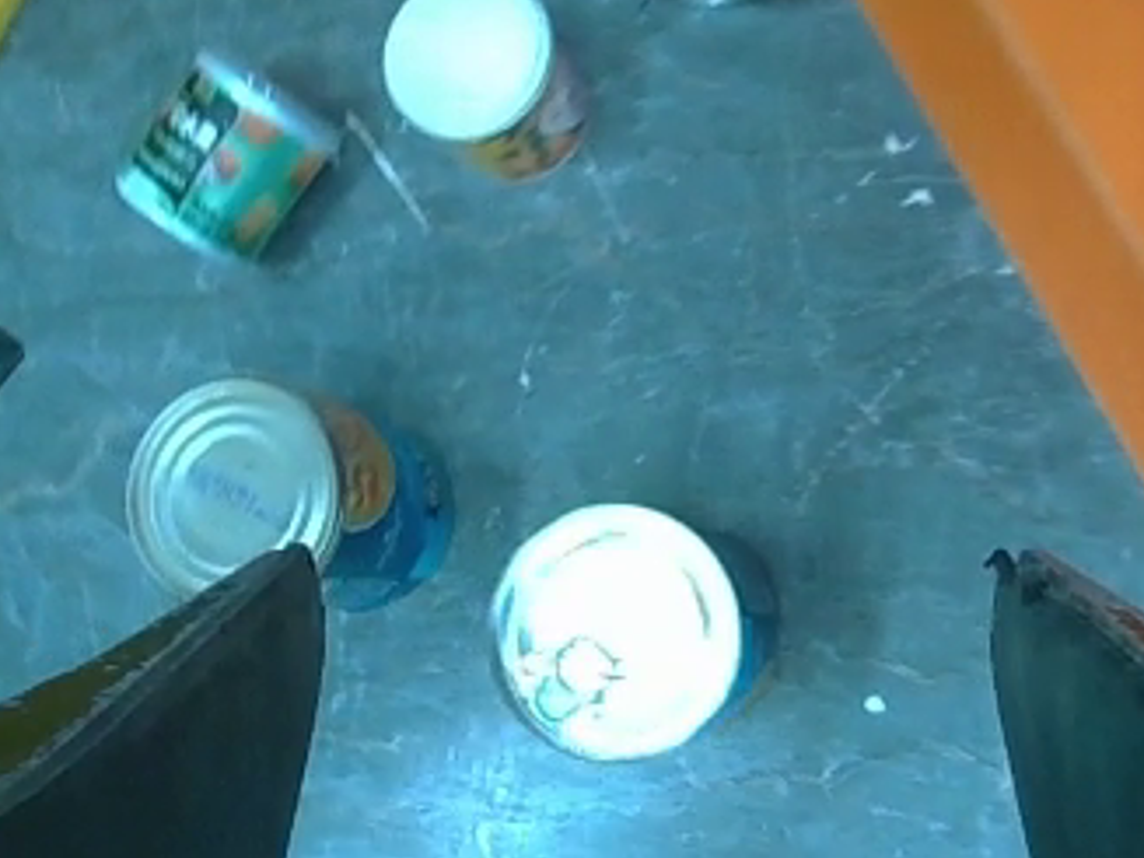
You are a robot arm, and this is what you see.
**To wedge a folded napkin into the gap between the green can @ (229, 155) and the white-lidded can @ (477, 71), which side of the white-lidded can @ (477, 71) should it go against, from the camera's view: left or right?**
left

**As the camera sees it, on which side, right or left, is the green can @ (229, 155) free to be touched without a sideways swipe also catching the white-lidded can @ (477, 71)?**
left

